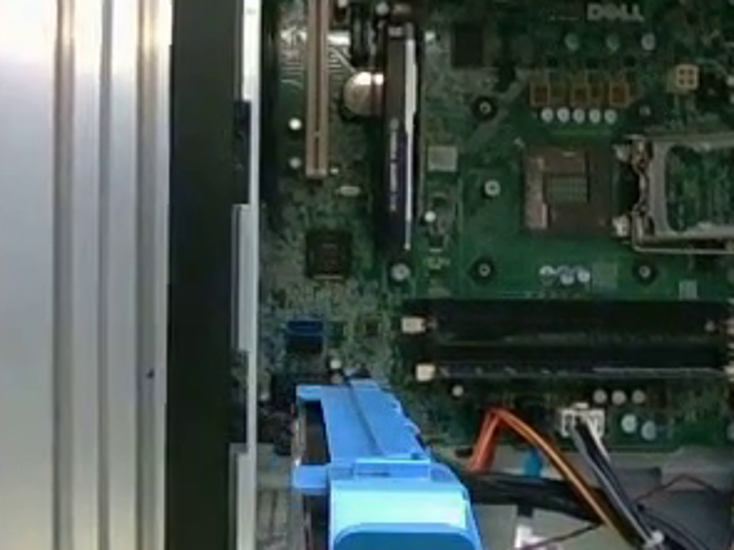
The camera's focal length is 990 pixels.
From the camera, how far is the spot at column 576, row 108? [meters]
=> 0.457 m.
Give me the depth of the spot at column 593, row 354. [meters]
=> 0.454 m.
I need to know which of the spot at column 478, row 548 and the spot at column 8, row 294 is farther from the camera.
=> The spot at column 8, row 294.
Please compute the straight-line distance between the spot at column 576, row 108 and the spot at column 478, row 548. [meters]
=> 0.359 m.
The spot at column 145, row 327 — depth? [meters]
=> 0.466 m.
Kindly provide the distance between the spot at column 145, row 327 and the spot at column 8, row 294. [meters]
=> 0.067 m.
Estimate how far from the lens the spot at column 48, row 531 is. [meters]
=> 0.461 m.
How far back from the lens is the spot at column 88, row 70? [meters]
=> 0.465 m.
